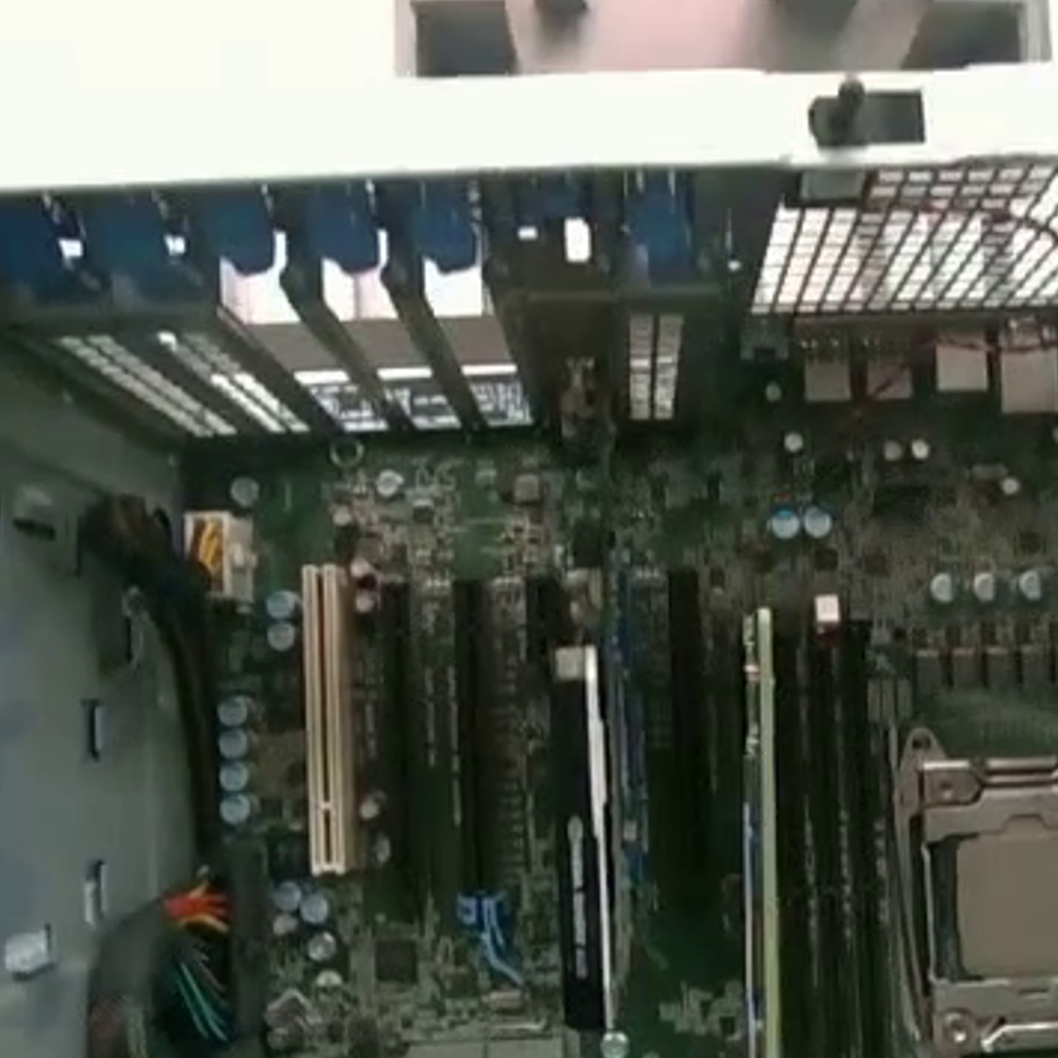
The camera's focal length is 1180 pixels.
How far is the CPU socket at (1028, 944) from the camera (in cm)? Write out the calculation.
True size ≈ 8.4 cm
Edges: (1014, 760), (1037, 1050)
Size in pixels = √((1037 - 1014)² + (1050 - 760)²) = 291 px
Distance = focal length · true size / size in pixels = 1180 · 8.4 / 291 = 34.1 cm
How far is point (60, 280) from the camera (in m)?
0.231
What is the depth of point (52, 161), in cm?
19.2
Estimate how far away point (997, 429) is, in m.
0.350
